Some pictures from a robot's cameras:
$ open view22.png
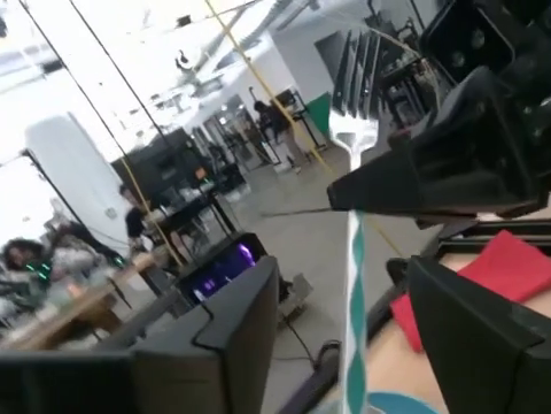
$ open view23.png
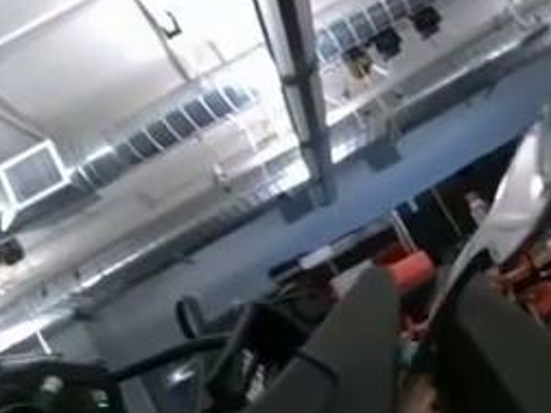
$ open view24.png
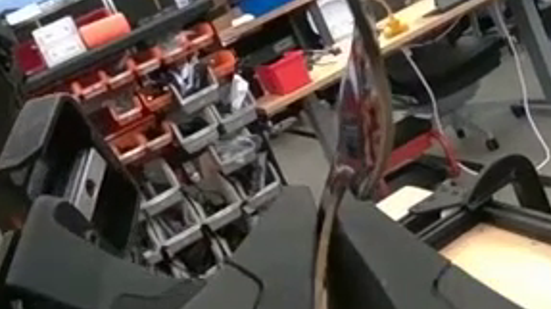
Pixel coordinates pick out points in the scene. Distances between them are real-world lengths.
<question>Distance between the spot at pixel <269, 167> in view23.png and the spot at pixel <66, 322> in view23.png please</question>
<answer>Looks like 6.2 feet.</answer>
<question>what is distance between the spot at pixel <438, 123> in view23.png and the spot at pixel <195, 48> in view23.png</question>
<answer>~6.7 feet</answer>
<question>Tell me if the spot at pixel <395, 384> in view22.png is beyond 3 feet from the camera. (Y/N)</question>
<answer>N</answer>
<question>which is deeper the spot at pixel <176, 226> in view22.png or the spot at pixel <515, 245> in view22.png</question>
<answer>The spot at pixel <176, 226> in view22.png sits farther back.</answer>
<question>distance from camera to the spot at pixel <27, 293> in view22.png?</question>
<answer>Roughly 9.8 feet from the viewpoint.</answer>
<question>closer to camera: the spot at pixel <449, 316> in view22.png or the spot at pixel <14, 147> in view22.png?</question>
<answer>That would be the spot at pixel <449, 316> in view22.png.</answer>
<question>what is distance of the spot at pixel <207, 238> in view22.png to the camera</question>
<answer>That's 11.8 feet.</answer>
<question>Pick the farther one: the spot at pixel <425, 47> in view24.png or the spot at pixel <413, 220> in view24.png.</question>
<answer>The spot at pixel <425, 47> in view24.png is deeper.</answer>
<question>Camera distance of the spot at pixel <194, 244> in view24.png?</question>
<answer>It's 7.3 feet away.</answer>
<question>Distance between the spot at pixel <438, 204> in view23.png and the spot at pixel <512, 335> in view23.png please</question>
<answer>Around 14.9 feet, point to point.</answer>
